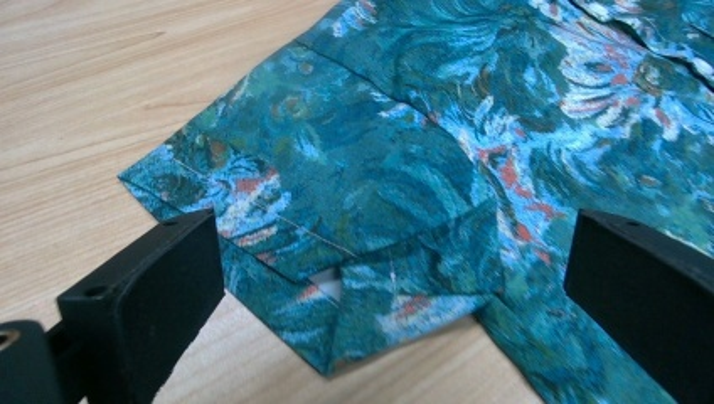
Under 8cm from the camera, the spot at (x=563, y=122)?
Nope.
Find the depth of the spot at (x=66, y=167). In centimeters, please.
Estimated at 16.2cm.
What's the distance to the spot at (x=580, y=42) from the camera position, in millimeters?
Around 211mm.
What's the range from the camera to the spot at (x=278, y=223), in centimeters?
Roughly 14.9cm.
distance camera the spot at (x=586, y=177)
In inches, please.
The depth is 6.6in.
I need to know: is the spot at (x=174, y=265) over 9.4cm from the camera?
Nope.
